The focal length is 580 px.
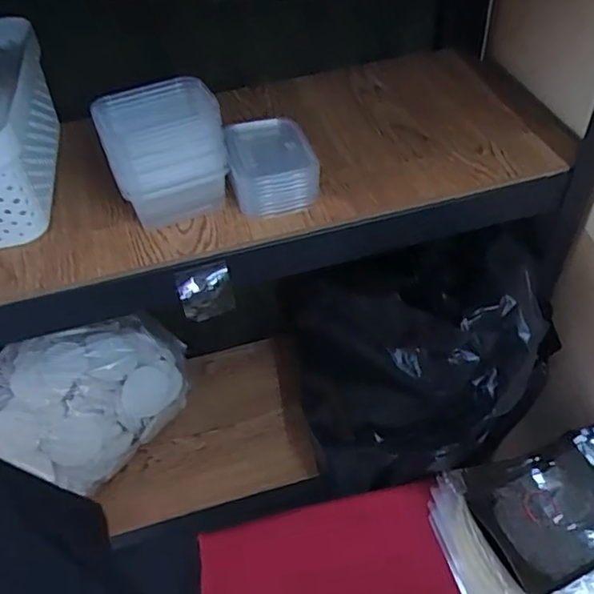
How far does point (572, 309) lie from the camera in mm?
710

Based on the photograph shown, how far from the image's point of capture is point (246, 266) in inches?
22.39

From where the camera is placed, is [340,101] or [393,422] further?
[340,101]

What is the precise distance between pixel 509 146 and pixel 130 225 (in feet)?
1.454

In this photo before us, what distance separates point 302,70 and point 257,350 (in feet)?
1.795

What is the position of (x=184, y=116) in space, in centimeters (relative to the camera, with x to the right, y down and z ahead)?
(-10.4, -16.7, 53.6)

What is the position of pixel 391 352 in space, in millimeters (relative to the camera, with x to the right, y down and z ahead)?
(105, 62, 645)

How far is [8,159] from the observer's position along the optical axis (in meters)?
0.513

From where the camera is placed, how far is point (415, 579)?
2.024 feet

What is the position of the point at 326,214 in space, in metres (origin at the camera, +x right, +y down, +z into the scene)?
(0.029, -0.081, 0.572)

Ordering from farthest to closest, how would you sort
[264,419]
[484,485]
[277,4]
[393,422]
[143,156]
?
[264,419], [393,422], [484,485], [143,156], [277,4]

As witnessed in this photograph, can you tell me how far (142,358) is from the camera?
34.16 inches

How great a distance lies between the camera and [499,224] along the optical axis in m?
0.627

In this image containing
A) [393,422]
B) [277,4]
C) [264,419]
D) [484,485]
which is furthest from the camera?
[264,419]

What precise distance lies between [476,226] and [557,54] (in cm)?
35.2

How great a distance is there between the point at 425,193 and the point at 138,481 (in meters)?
0.670

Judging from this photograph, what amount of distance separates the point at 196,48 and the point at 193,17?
0.314 ft

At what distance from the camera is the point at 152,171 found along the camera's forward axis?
541 mm

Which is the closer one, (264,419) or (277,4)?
(277,4)

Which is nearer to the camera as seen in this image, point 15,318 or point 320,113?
point 15,318

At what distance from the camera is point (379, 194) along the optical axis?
588 mm

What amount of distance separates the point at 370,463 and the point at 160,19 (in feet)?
1.802

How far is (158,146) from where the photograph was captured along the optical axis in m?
0.535
